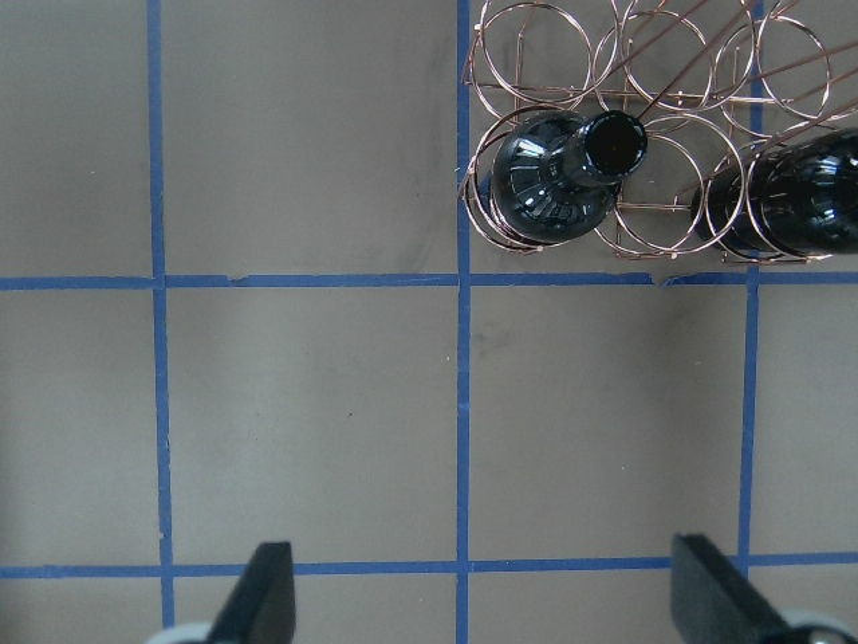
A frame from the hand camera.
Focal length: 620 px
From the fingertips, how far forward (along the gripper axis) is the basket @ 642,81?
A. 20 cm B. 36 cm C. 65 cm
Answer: B.
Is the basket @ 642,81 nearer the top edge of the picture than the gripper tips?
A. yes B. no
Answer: A.
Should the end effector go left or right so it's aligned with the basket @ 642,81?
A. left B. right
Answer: B.
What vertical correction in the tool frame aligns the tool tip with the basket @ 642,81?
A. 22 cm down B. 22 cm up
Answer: B.
